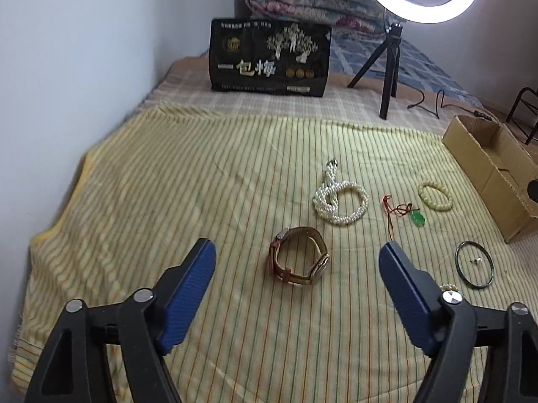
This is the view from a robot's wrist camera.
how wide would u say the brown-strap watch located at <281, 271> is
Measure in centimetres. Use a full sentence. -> To grasp the brown-strap watch located at <281, 271>, the gripper must open about 5.7 cm.
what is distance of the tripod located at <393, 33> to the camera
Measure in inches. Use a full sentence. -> The estimated depth of the tripod located at <393, 33> from the camera is 17.7 in.
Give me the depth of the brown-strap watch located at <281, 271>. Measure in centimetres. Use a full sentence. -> Measured from the camera, the brown-strap watch located at <281, 271> is 22.6 cm away.
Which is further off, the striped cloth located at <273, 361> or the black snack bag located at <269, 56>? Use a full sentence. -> For the striped cloth located at <273, 361> versus the black snack bag located at <269, 56>, the deeper object is the black snack bag.
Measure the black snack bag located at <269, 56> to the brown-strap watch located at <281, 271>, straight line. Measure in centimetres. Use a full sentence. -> The real-world distance between the black snack bag located at <269, 56> and the brown-strap watch located at <281, 271> is approximately 40.0 cm.
